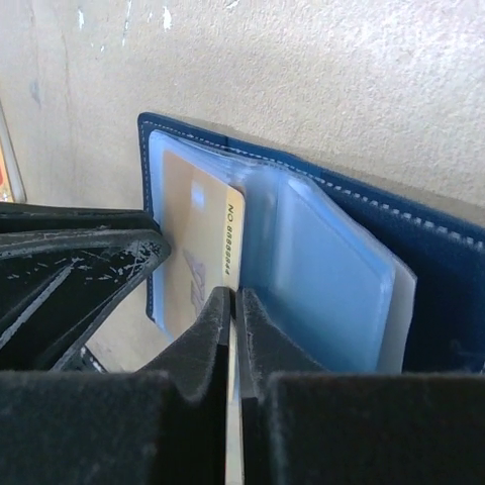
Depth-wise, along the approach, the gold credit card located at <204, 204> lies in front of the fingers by 2.4 cm.
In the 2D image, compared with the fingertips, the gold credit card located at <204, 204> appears higher.
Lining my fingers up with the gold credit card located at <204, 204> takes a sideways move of 1.0 cm left.
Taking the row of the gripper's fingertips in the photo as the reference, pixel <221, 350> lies below it.
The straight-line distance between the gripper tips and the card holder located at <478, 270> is 7.6 cm.
